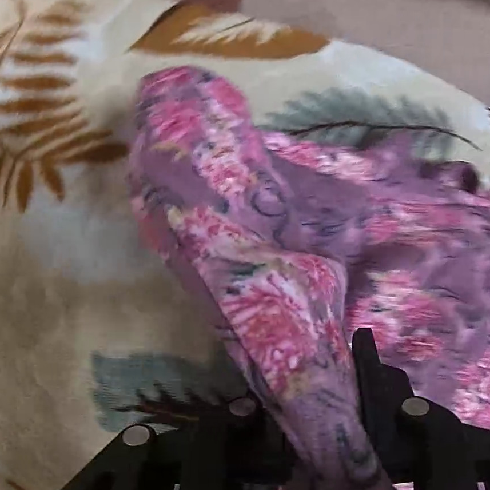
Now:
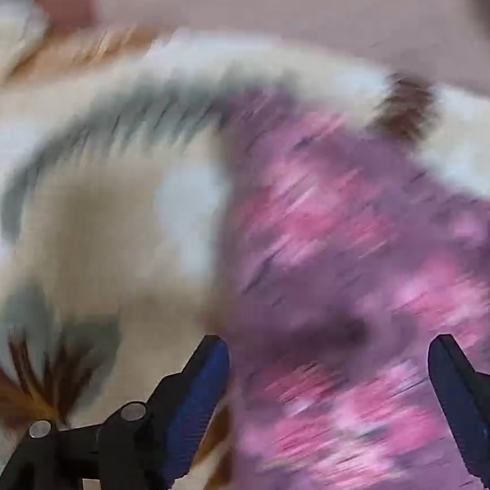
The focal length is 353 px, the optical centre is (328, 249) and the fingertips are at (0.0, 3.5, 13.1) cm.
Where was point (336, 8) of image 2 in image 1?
[469, 53]
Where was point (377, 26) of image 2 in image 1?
out of view
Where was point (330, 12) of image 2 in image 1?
[464, 54]
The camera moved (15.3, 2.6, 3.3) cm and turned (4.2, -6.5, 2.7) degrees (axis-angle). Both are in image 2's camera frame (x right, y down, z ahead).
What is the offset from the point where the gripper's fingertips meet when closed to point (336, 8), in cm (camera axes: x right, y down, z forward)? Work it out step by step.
In image 1: (469, 53)
Lens distortion: too large to triangulate
Depth: about 24.4 cm
Right of the camera: about 0.6 cm
Down from the camera: about -20.0 cm
Offset = (right, down, depth) - fingertips = (0.6, -20.0, 24.4) - (0.0, 3.5, 13.1) = (0.6, -23.5, 11.3) cm
Is that point where the fingertips would close? no
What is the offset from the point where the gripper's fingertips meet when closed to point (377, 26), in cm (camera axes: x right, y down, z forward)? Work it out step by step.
In image 1: out of view, so can't triangulate
Depth: about 26.1 cm
Right of the camera: about 4.3 cm
Down from the camera: about -19.4 cm
Offset = (right, down, depth) - fingertips = (4.3, -19.4, 26.1) - (0.0, 3.5, 13.1) = (4.3, -22.9, 13.0) cm
Is that point where the fingertips would close? no
